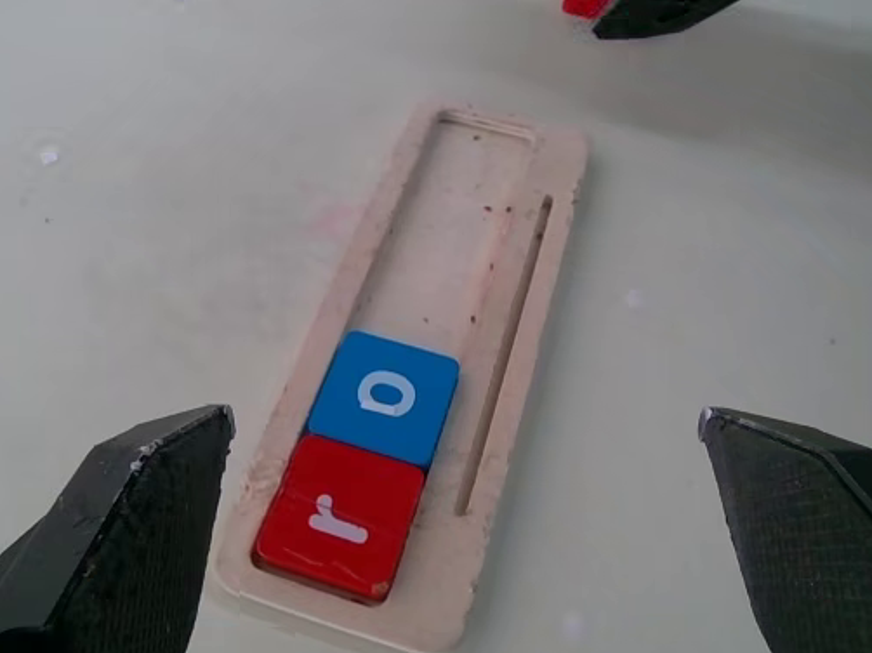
(1) Before I do anything, I need to know how wide the red block at <334, 528> is. In centimetres, please. Answer in a sentence.
Solution: Side to side, the width of the red block at <334, 528> is about 3.2 centimetres.
(2) How far is the wooden tray at <450, 264> to the red block at <334, 528>, in centimetres? Answer in a sentence.
Solution: The actual distance between the wooden tray at <450, 264> and the red block at <334, 528> is close to 8.8 centimetres.
(3) Range to the wooden tray at <450, 264>, in centimetres? Answer in a sentence.
Solution: The range from the camera to the wooden tray at <450, 264> is 20.4 centimetres.
(4) What depth would a depth sensor at the camera report for the red block at <334, 528>, in centimetres? Answer in a sentence.
Solution: The red block at <334, 528> appears at a camera distance of 15.7 centimetres.
(5) The wooden tray at <450, 264> — how wide is it in reality, in centimetres? Answer in a sentence.
Solution: The span of the wooden tray at <450, 264> from edge to edge is 6.0 centimetres.
